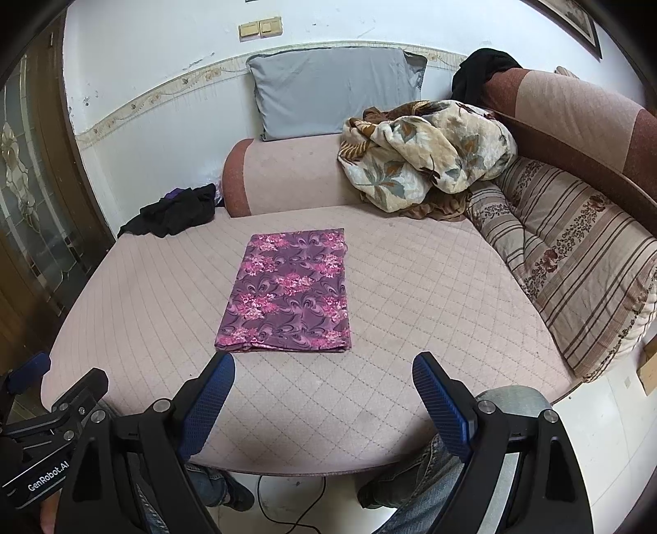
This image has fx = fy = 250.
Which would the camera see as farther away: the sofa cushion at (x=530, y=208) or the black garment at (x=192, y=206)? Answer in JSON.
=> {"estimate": "black garment"}
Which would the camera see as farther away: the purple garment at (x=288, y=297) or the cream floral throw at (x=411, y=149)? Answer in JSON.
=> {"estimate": "cream floral throw"}
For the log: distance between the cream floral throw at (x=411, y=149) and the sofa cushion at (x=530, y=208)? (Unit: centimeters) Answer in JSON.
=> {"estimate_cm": 36.7}
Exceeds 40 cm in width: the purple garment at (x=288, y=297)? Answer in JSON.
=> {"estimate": false}
